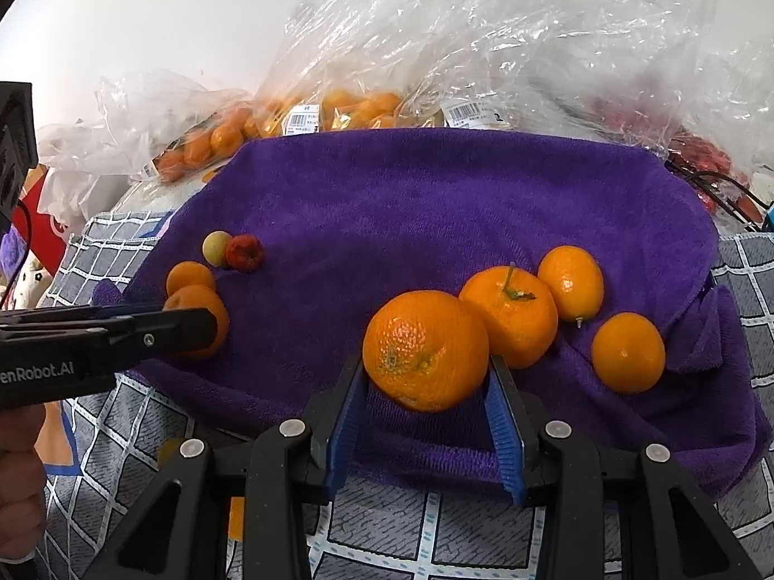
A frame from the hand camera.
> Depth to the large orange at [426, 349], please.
Around 10.1 cm.
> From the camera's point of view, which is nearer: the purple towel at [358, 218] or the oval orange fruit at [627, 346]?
The oval orange fruit is closer to the camera.
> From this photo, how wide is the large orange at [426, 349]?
It's about 4.0 cm across.
